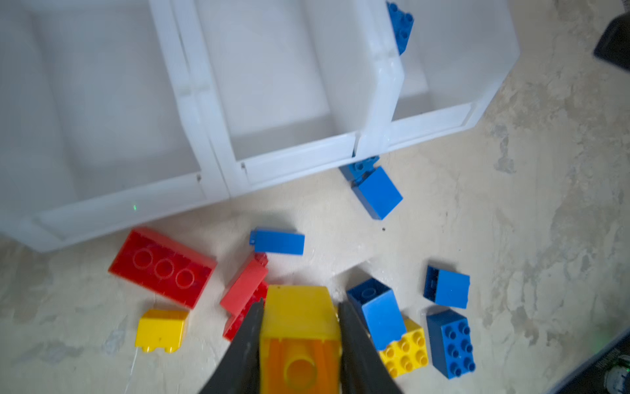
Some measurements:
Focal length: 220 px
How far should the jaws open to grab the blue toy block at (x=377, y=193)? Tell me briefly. 3.5cm wide.
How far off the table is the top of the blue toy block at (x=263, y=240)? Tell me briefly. It reaches 3.2cm.
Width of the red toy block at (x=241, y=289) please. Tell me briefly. I'd say 1.7cm.
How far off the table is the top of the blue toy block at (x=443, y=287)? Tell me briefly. Its top is 1.6cm up.
